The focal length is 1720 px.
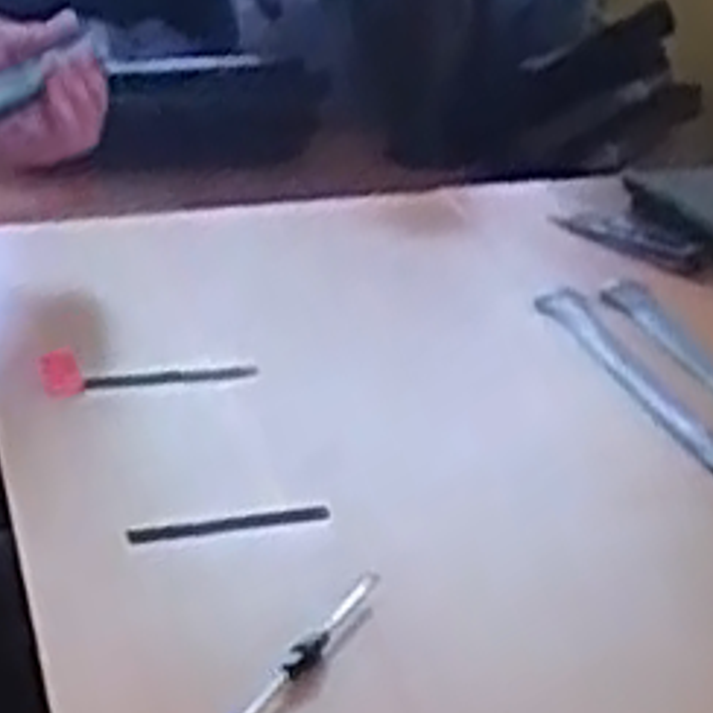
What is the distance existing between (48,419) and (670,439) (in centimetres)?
30.6

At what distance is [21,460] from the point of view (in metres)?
0.84

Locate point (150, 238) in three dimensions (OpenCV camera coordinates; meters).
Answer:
(-0.137, -0.078, 1.147)

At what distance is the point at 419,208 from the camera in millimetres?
1223

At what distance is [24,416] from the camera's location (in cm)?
86.5

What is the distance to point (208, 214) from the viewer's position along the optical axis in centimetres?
115.2

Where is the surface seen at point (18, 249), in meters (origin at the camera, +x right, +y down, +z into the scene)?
(-0.219, -0.069, 1.110)

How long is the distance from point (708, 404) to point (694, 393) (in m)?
0.01

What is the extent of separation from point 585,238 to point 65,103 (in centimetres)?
34.4

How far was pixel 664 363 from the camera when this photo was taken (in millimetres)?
918

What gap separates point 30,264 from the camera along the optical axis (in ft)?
3.72

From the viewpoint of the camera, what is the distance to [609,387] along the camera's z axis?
879 millimetres

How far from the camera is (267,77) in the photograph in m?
1.54

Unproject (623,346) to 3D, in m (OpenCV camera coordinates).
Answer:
(0.143, -0.005, 0.938)

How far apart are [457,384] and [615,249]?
0.28 meters

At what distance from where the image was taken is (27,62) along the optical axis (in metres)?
1.12

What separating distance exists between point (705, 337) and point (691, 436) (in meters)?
0.15
